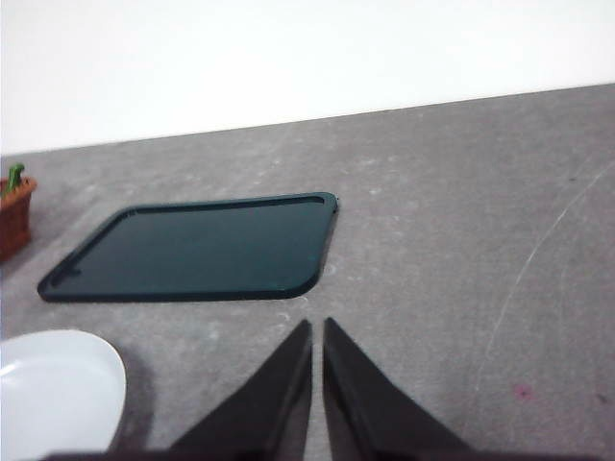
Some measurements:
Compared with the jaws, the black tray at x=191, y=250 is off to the left.
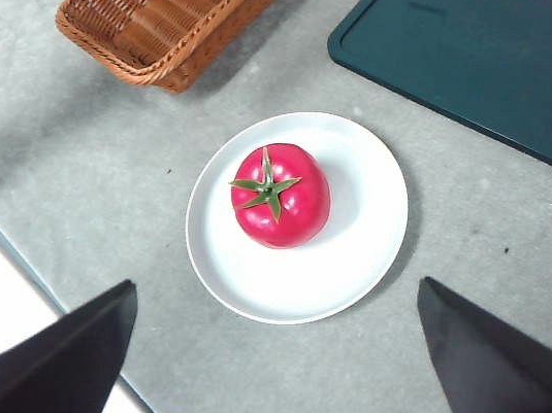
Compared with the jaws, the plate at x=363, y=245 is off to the right.
